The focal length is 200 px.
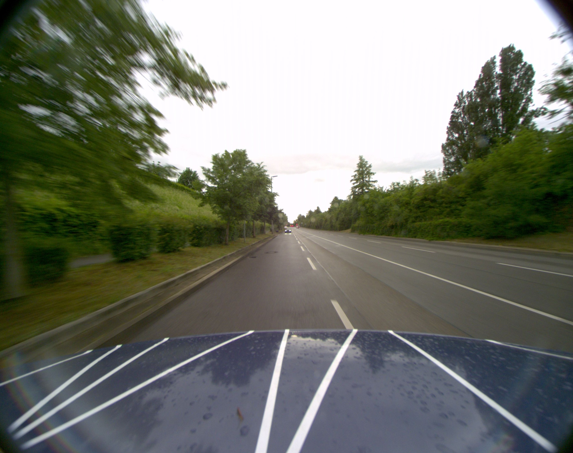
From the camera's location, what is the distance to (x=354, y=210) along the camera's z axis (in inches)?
1585

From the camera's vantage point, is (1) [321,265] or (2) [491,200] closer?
(1) [321,265]

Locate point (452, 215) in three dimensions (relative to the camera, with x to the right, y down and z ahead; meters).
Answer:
(12.83, -0.99, 15.69)

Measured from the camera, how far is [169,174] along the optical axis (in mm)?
4251

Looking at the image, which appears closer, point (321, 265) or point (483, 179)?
point (321, 265)

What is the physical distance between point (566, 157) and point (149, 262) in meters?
18.9

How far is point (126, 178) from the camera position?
3.98 metres

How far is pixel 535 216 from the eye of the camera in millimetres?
11034

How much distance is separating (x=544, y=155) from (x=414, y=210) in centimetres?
821

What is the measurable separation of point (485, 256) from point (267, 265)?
10283 millimetres

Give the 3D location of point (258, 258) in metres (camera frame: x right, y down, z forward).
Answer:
(-1.59, 1.66, 11.16)

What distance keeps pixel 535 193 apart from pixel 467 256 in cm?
584

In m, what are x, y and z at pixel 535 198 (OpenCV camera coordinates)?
(13.30, -1.60, 10.80)

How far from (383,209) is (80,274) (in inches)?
1042

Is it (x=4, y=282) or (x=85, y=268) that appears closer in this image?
(x=4, y=282)

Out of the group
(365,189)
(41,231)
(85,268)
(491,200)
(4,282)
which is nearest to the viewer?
(4,282)

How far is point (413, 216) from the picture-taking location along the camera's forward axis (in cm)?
1925

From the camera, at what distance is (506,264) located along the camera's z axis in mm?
7823

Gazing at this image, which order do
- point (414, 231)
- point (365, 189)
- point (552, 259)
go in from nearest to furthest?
point (552, 259)
point (414, 231)
point (365, 189)

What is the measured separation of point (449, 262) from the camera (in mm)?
8572

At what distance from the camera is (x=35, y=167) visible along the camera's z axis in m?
1.95

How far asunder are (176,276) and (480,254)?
552 inches

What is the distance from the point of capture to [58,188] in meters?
2.48
